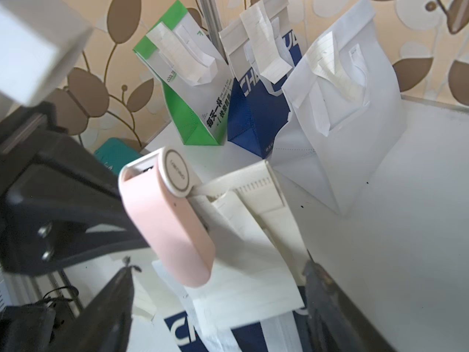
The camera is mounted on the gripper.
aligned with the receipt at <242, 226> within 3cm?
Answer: Yes.
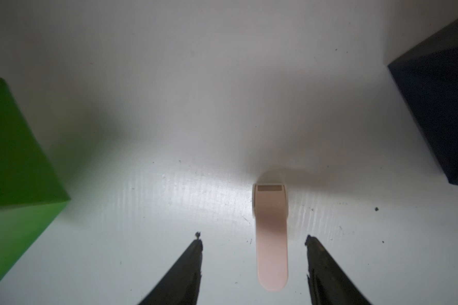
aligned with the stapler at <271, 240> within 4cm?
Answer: Yes.
